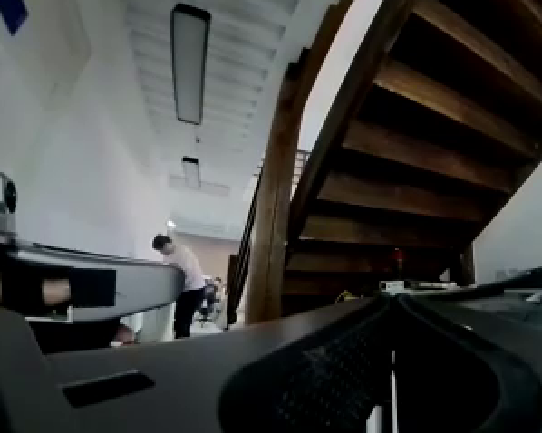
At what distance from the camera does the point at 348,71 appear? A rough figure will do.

963 mm

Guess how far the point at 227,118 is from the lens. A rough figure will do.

2885 mm

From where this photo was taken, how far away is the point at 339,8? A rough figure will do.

1011 mm

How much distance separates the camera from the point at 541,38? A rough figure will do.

612 mm

